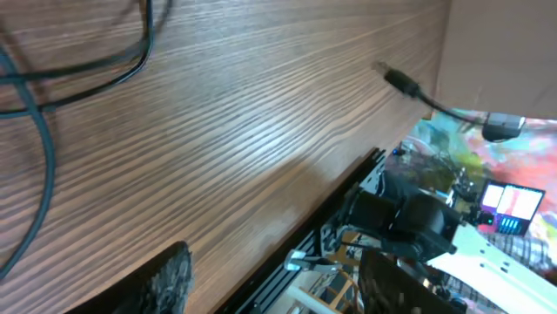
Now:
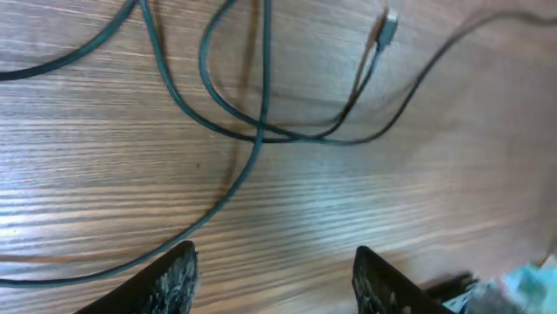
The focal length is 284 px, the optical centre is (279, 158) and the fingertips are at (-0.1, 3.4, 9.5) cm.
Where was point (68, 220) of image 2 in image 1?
out of view
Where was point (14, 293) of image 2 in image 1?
out of view
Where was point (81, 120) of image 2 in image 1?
out of view
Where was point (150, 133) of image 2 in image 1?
out of view
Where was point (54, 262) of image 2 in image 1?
out of view
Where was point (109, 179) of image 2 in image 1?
out of view
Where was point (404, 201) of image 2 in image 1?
[279, 109]
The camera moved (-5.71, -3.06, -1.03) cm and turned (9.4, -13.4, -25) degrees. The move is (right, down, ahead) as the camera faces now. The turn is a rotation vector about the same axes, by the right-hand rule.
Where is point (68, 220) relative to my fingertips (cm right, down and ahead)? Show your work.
Match in image 1: out of view, so can't triangulate
Depth by eye: about 15.8 cm
Right of the camera: about -11.9 cm
Down from the camera: about 3.5 cm
From the fingertips = (right, down, depth) - fingertips = (-11.9, 3.5, 15.8) - (-0.1, 3.4, 9.5) = (-11.8, 0.1, 6.3) cm
Between the fingers? no
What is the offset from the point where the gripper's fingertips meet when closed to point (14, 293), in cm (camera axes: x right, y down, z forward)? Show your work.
Match in image 1: out of view, so can't triangulate
Depth by eye: about 16.3 cm
Right of the camera: about -15.4 cm
Down from the camera: about 7.9 cm
From the fingertips = (right, down, depth) - fingertips = (-15.4, 7.9, 16.3) - (-0.1, 3.4, 9.5) = (-15.3, 4.5, 6.8) cm
Between the fingers? no
